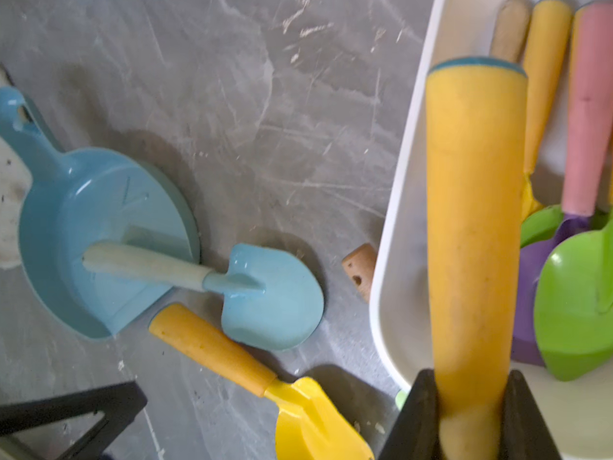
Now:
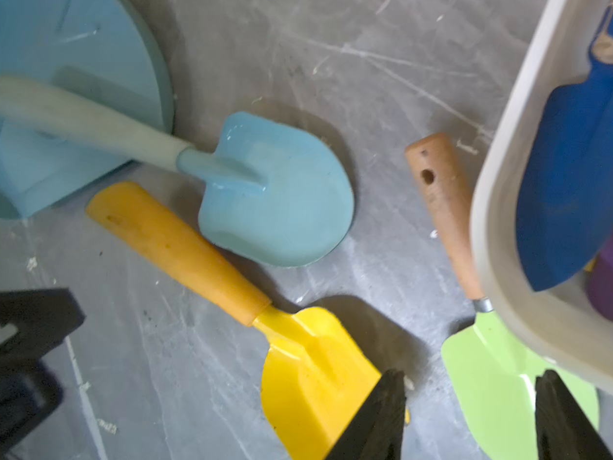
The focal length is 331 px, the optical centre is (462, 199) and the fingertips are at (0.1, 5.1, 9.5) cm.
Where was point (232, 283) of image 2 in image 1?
[246, 367]
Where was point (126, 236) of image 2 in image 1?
[174, 343]
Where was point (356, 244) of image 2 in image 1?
[330, 325]
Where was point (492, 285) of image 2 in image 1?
[388, 362]
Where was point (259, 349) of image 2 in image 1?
[272, 412]
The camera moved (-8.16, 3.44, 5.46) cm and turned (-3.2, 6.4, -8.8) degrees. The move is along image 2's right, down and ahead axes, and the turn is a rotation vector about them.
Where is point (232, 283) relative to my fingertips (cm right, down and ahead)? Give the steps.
Match in image 1: (246, 367)
Lens distortion: small
Without the rotation = (246, 367) rotated by (3.2, -6.4, 8.8) degrees = (171, 318)
Shift in x = 171 - 232 = -61 px
Pixels from centre = 171 - 462 = -291 px
Depth = (focal length * move right - pixels from centre * move ahead) / shift = (331 * (-8.16) - (-291) * 5.46) / (-61) = (-2700.96 - (-1588.86)) / (-61) = -1112.1 / (-61) = 18.2 cm
Right of the camera ~ -12.8 cm
Down from the camera ~ 4.3 cm
Offset = (right, down, depth) - fingertips = (-12.8, 4.3, 18.2) - (0.1, 5.1, 9.5) = (-12.9, -0.8, 8.7) cm
Between the fingers? no
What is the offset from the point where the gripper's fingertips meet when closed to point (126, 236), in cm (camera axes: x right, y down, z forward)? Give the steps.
Match in image 1: (174, 343)
Lens distortion: small, but non-square pixels can throw off triangulation
Depth by eye ~ 17.6 cm
Right of the camera ~ -18.1 cm
Down from the camera ~ 1.8 cm
Offset = (right, down, depth) - fingertips = (-18.1, 1.8, 17.6) - (0.1, 5.1, 9.5) = (-18.2, -3.3, 8.1) cm
Between the fingers? no
